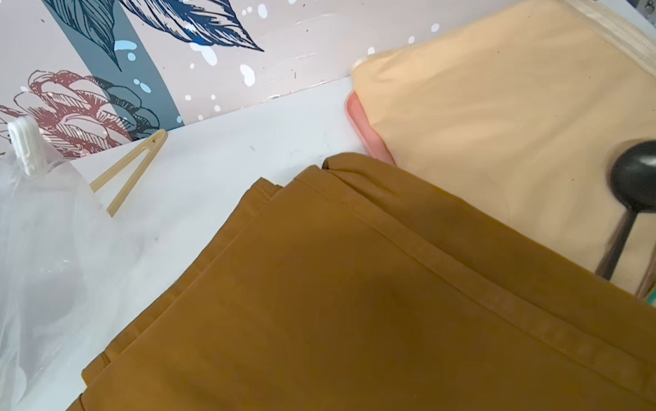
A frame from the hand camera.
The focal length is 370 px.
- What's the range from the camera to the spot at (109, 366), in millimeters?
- Approx. 209 mm.
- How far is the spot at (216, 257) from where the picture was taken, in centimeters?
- Approx. 24.5 cm.
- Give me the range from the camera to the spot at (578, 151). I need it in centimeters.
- Approx. 36.7 cm.
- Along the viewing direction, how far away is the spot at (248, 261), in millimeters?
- Approx. 241 mm.
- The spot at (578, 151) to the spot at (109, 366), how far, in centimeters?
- Approx. 40.6 cm.
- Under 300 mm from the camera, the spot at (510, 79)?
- No.
